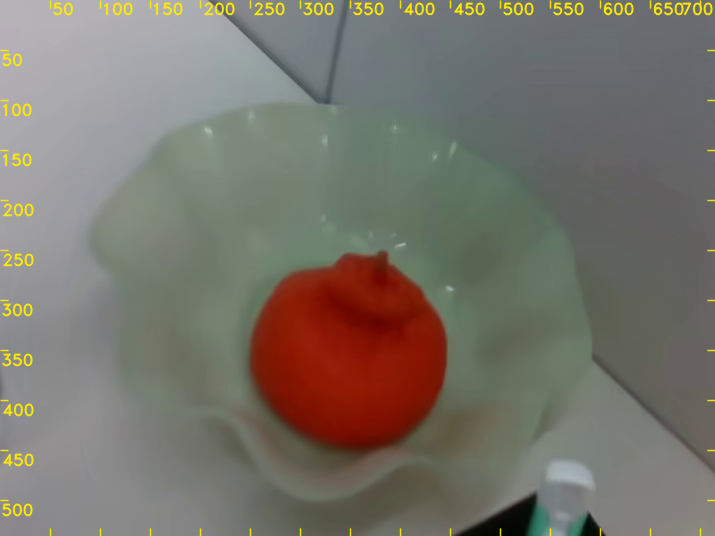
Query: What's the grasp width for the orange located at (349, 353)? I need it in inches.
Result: 3.1 inches
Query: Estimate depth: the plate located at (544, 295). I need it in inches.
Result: 15.7 inches
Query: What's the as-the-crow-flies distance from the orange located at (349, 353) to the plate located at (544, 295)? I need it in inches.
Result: 4.1 inches
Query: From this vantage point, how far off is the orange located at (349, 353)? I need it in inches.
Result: 13.5 inches
